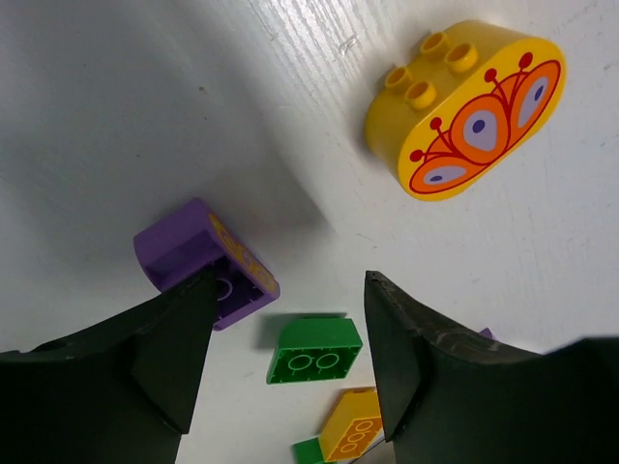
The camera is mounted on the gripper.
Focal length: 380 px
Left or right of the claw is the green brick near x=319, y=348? I'd say right.
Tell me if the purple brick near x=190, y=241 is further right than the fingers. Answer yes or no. No
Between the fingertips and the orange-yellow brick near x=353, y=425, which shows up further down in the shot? In the shot, the orange-yellow brick near x=353, y=425 appears further down.
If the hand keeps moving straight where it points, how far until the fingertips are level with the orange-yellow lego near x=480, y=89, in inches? Approximately 1 in.
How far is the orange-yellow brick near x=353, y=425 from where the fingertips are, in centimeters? The orange-yellow brick near x=353, y=425 is 17 cm away.
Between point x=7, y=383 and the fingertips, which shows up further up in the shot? The fingertips are further up in the shot.
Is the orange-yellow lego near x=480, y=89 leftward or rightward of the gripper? It's right for the orange-yellow lego near x=480, y=89.
